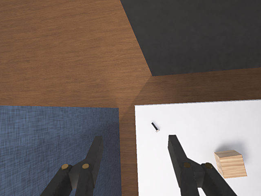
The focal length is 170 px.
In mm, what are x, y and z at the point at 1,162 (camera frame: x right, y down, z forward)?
(-275, 137, 350)

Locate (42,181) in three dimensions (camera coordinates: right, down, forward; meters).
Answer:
(-0.246, 0.232, 0.459)

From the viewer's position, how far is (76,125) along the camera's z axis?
2.129 ft

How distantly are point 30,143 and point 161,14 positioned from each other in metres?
0.47

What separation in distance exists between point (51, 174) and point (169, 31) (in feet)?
1.85

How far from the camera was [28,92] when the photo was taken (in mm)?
1416

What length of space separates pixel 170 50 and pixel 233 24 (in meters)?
0.24

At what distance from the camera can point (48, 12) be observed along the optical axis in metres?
1.43

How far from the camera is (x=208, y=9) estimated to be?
1.327ft

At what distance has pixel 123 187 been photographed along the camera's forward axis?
1.19 metres

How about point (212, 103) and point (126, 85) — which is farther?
point (126, 85)

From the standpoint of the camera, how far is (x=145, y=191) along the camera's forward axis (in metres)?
0.39

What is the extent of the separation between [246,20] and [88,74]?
3.514 feet

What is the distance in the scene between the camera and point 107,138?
980 mm

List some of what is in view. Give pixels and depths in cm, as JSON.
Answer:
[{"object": "cube", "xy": [230, 164], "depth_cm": 31.6}, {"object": "bolt", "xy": [155, 127], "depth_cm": 38.3}]

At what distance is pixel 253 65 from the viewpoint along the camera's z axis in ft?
3.27

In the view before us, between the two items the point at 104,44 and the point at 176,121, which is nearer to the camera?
the point at 176,121

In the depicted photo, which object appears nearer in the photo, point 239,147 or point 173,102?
point 239,147
